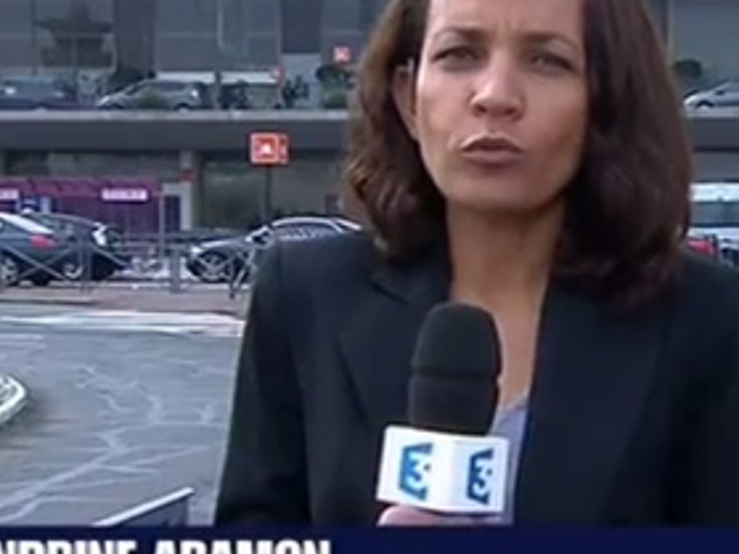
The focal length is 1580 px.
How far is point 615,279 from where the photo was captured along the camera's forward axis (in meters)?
1.80

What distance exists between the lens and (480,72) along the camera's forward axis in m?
1.73

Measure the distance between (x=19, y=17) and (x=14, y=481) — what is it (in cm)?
4433

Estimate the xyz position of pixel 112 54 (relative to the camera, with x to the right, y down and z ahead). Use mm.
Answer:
(-8343, -7249, 52095)

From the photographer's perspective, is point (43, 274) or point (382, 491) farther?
point (43, 274)

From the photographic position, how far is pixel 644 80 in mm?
1802

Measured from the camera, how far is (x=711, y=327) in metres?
1.81

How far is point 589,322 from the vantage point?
70.1 inches

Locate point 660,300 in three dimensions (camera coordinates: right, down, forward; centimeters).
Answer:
(34, 3, 181)

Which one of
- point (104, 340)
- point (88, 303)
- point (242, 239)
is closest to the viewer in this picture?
point (104, 340)

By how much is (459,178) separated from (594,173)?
16cm

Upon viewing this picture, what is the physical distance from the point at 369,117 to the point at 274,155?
35668mm

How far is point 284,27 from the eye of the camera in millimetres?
50736

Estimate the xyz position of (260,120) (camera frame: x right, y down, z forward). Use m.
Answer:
(-3.19, -4.61, 46.87)

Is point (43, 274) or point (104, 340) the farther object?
point (43, 274)

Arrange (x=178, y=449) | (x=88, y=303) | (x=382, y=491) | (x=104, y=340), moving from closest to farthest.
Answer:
(x=382, y=491), (x=178, y=449), (x=104, y=340), (x=88, y=303)

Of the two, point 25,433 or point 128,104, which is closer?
point 25,433

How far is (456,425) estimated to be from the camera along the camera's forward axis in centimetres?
153

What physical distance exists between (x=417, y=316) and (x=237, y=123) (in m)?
45.8

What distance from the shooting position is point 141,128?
48.0 meters

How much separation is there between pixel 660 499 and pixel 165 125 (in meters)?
46.4

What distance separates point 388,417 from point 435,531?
321mm

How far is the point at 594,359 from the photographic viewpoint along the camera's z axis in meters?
1.76
